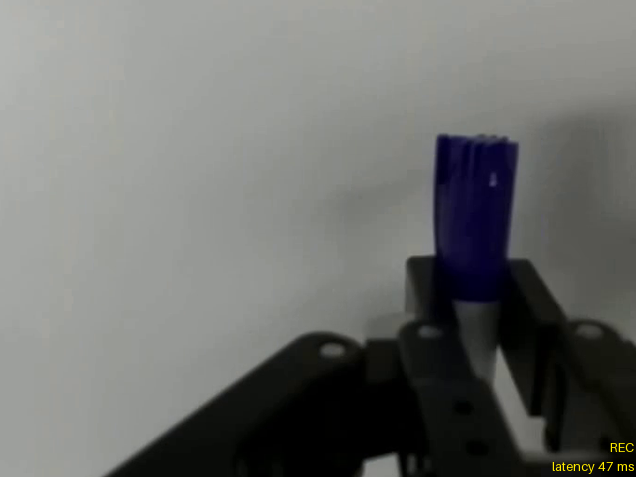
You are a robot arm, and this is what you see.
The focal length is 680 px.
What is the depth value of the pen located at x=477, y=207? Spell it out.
fifteen centimetres
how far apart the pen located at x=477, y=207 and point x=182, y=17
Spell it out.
ten centimetres
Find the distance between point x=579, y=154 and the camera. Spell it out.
nineteen centimetres
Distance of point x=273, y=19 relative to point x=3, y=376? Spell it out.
fifteen centimetres
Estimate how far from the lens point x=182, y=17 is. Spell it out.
nineteen centimetres
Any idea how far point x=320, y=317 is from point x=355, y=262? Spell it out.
two centimetres
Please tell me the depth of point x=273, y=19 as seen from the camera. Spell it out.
nineteen centimetres
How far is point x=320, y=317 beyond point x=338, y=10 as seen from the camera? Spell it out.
three centimetres
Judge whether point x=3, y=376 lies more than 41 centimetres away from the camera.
no
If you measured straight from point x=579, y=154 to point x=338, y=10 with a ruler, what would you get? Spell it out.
eight centimetres
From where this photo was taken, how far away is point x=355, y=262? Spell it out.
twenty-one centimetres
